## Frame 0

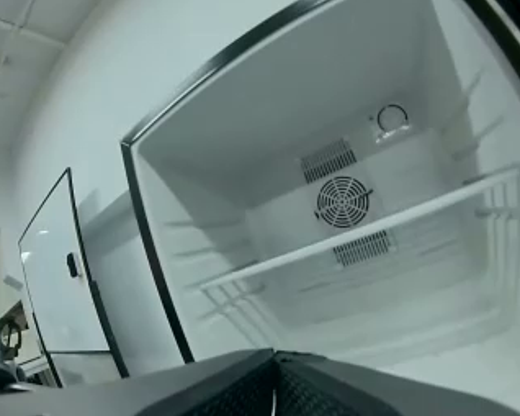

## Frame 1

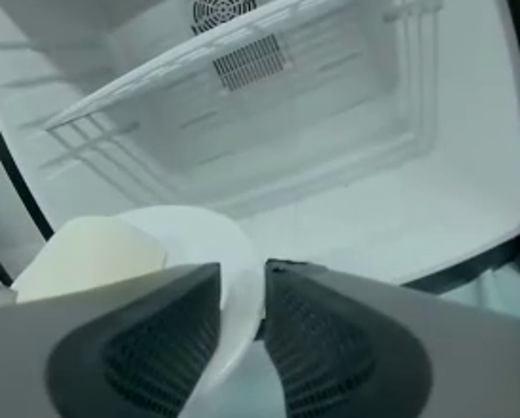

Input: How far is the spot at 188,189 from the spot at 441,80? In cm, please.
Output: about 35.1 centimeters
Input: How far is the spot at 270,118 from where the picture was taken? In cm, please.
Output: about 36.2 centimeters
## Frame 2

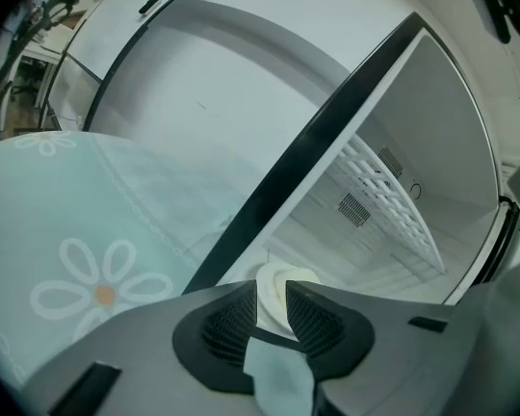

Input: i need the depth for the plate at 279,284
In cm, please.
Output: about 18.1 centimeters
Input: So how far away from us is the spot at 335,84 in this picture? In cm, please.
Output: about 51.7 centimeters
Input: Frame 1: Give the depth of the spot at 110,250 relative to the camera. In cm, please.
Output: about 13.7 centimeters
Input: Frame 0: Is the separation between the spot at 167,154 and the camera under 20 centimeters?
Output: nope
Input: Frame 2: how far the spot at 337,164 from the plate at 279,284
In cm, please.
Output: about 20.1 centimeters
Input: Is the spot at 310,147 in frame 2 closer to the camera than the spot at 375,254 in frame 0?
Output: yep
